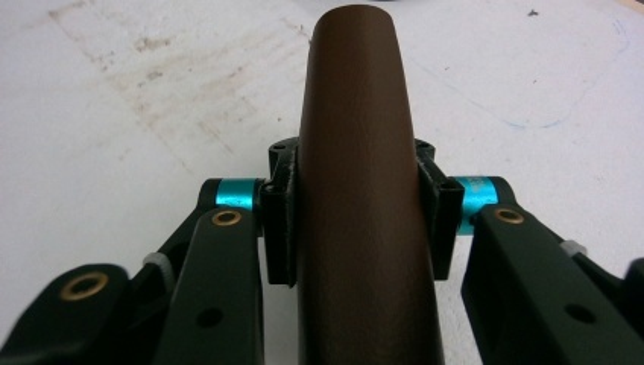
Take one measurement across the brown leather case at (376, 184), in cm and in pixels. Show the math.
True span ≈ 3.4 cm
Edge pixels: (299, 187), (419, 183)
Span in pixels = √((419 − 299)² + (187 − 183)²) = 120 px
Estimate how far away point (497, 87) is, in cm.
21.4
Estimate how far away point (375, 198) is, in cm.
8.4
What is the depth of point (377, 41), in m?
0.118
